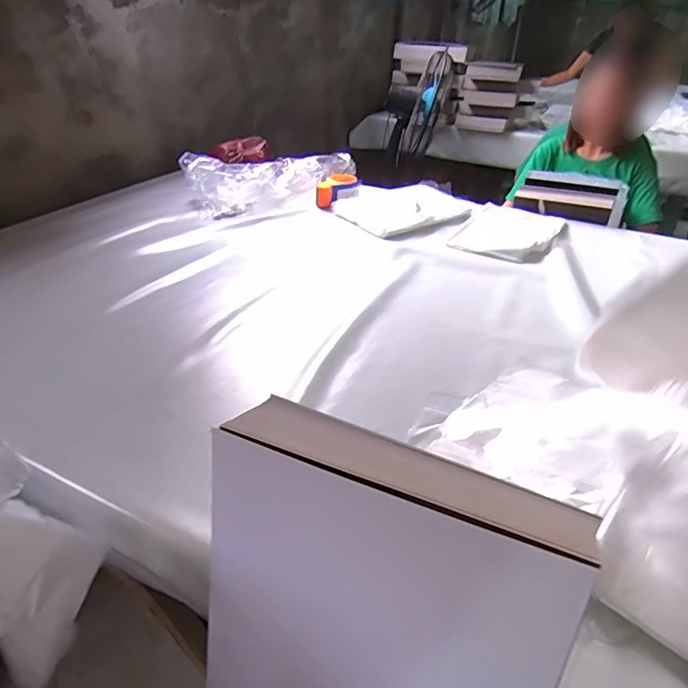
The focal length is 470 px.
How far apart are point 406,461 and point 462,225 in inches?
39.29

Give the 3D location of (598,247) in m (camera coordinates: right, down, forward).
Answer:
(0.655, -0.249, 1.219)

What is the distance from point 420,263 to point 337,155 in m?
0.54

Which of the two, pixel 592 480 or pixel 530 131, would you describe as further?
pixel 530 131

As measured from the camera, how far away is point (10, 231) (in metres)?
1.08

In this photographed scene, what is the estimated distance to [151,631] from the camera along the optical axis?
1077 mm

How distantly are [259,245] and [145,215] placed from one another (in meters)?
0.38

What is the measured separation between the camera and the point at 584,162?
1.56m

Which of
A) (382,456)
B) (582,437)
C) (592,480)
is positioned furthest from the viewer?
(582,437)

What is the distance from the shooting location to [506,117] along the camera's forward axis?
7.359 feet

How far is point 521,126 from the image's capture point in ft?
7.70

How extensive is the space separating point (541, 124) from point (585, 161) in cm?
97.9

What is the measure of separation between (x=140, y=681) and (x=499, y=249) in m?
1.25

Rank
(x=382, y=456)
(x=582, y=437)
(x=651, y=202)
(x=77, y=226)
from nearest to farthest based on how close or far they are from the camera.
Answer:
(x=382, y=456) → (x=582, y=437) → (x=77, y=226) → (x=651, y=202)

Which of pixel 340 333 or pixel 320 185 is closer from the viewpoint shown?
pixel 340 333

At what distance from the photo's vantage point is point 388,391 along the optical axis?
2.261 feet

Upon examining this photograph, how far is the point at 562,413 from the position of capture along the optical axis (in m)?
0.63

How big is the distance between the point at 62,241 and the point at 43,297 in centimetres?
15.4

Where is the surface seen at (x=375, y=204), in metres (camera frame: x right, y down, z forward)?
(0.086, -0.376, 1.278)

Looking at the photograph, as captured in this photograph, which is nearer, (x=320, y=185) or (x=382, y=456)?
(x=382, y=456)

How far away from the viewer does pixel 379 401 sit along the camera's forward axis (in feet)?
2.20

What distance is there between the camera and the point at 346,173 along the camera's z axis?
1375 millimetres

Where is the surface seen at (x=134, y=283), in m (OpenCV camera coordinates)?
(-0.433, -0.125, 0.977)
